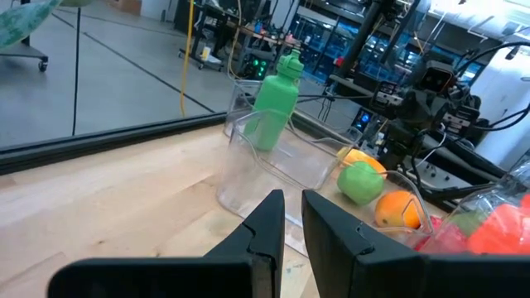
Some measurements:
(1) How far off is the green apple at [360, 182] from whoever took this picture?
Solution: ~47.3 centimetres
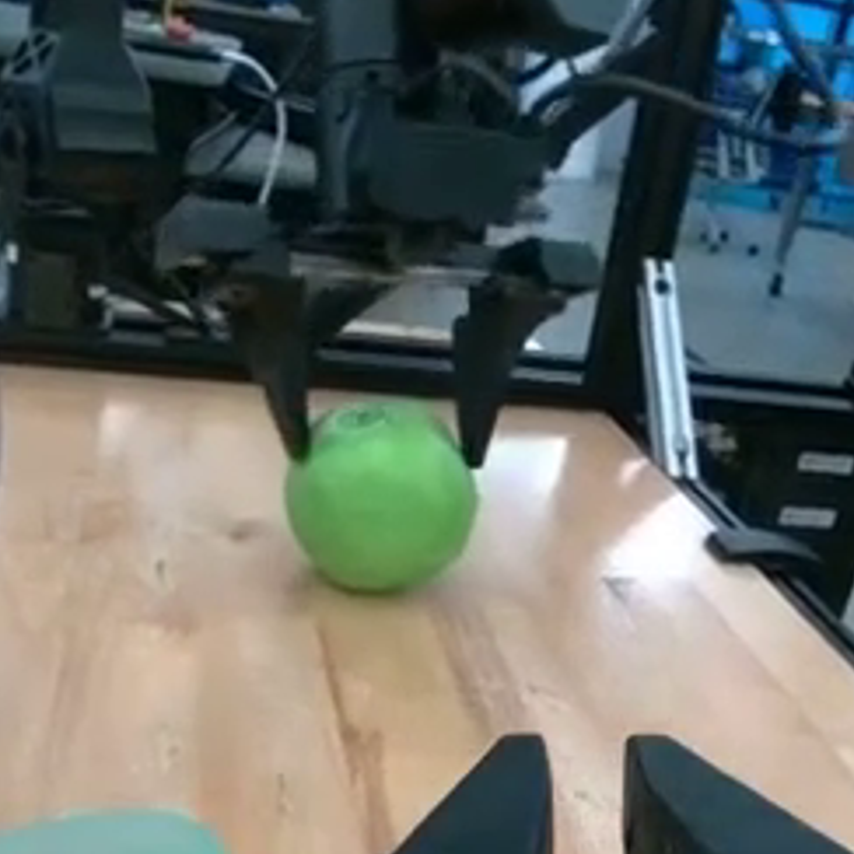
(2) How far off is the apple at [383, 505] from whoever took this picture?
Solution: ~45.5 centimetres
